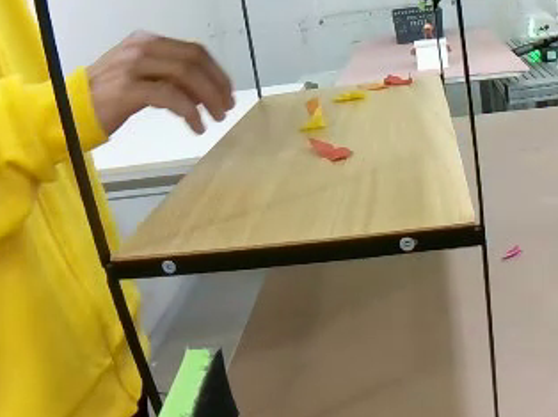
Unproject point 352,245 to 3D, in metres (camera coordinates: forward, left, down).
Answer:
(0.321, -0.037, 0.019)

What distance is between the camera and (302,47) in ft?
11.60

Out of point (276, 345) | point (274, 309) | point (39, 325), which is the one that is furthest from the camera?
point (274, 309)

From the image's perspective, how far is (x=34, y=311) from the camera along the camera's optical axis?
0.49m

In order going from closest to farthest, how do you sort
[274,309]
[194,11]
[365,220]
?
1. [365,220]
2. [274,309]
3. [194,11]

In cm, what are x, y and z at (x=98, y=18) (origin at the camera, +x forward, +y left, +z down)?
(220.0, 66.6, -67.6)

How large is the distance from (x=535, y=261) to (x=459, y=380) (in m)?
0.19

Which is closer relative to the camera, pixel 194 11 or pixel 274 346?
pixel 274 346

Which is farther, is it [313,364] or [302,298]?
[302,298]

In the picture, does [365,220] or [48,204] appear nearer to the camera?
[365,220]

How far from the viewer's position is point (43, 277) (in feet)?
1.62

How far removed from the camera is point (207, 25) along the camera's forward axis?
11.027ft

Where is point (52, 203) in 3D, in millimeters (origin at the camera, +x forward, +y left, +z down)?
(533, 196, -3)

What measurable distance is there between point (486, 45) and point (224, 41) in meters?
1.73

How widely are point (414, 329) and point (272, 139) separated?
0.649ft

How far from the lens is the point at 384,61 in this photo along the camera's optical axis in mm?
2226

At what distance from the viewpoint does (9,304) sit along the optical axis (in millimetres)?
472

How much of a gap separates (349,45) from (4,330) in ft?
10.66

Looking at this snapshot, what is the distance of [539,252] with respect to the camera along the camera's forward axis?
1.898ft

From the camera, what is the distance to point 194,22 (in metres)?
3.17

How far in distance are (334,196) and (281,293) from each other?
0.26 meters

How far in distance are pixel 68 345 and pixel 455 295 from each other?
33.9 centimetres

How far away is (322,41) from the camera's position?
11.511 feet
